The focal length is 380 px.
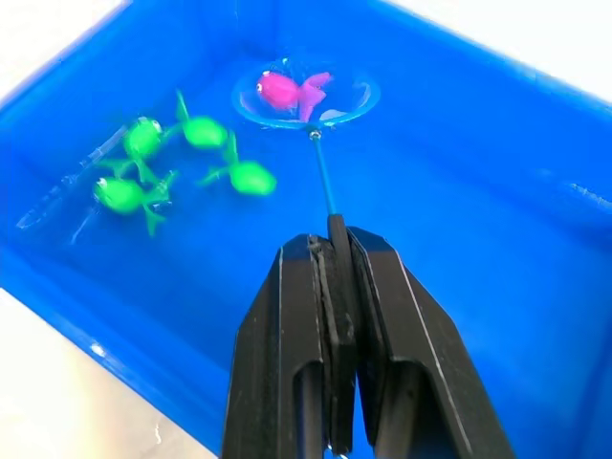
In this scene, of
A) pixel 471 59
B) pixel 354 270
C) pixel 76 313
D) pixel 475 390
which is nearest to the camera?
pixel 475 390

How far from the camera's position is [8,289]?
0.442 ft

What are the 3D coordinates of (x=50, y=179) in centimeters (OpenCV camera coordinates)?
(-13.1, -2.4, 18.9)

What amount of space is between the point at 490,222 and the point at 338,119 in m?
0.10

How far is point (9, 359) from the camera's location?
18.8 cm

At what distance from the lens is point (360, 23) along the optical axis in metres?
0.20

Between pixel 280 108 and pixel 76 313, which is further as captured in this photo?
pixel 280 108

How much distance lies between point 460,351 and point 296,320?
0.03 metres

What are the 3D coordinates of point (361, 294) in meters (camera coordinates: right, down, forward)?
(0.010, 0.013, 0.070)

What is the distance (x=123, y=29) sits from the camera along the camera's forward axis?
186mm

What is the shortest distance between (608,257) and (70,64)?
292mm

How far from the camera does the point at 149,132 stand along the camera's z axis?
0.674 feet

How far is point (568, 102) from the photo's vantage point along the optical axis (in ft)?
0.58

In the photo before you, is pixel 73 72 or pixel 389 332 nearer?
pixel 389 332

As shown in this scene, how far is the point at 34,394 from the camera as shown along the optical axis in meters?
0.18

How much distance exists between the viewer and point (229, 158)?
0.21 m

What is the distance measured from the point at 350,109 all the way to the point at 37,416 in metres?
0.22
